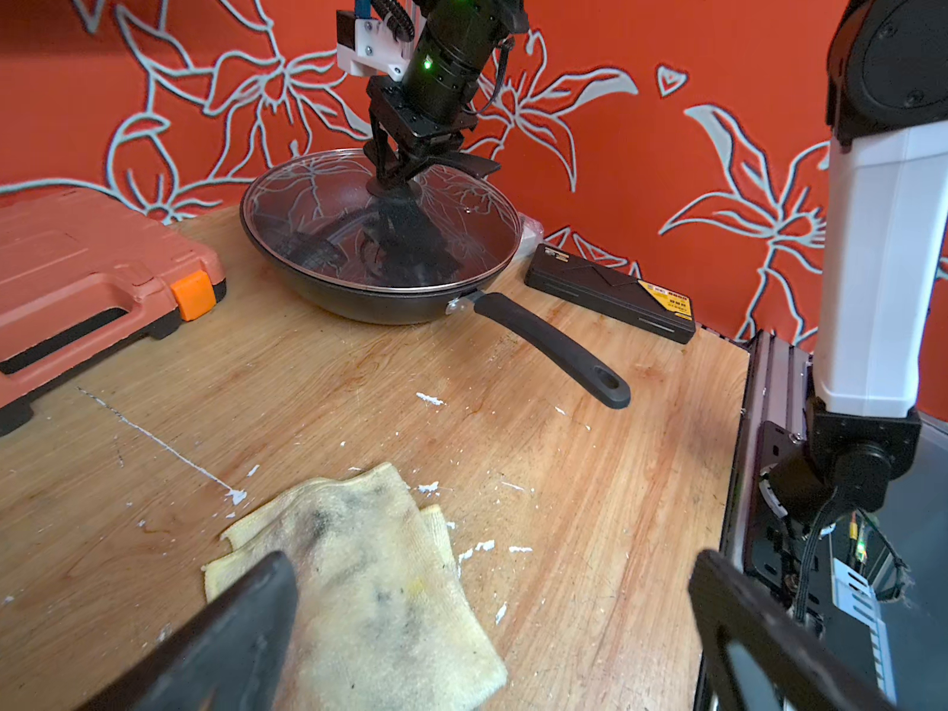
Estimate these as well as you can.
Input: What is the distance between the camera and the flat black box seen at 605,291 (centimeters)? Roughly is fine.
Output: 57 cm
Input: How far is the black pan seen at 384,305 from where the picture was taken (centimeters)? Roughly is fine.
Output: 39 cm
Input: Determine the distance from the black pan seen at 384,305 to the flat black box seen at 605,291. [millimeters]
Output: 326 mm
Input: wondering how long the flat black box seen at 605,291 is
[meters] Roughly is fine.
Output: 0.25 m
